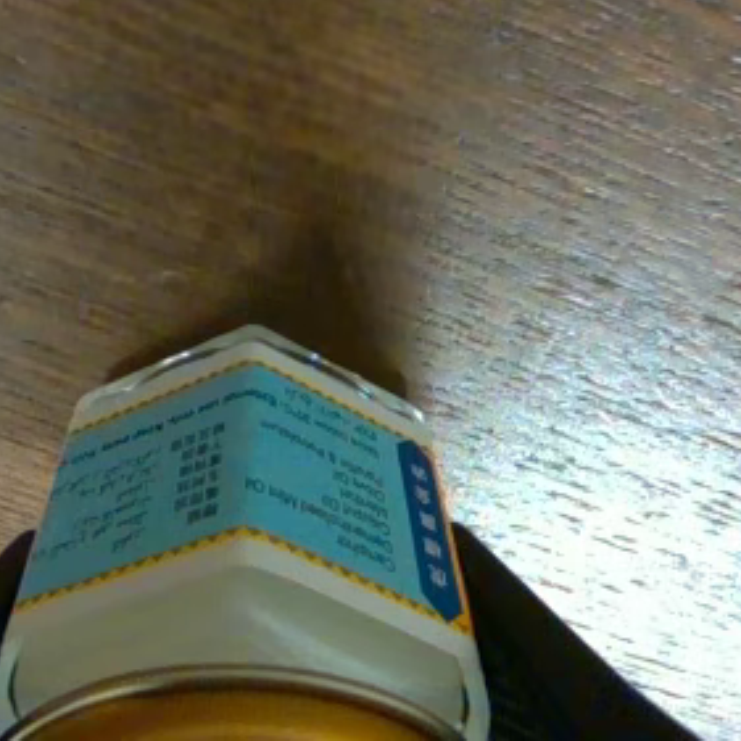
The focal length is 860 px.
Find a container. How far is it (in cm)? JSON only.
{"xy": [238, 610], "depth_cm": 6.4}
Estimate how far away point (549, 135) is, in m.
0.083
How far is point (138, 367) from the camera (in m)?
0.099
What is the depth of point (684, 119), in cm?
8.1
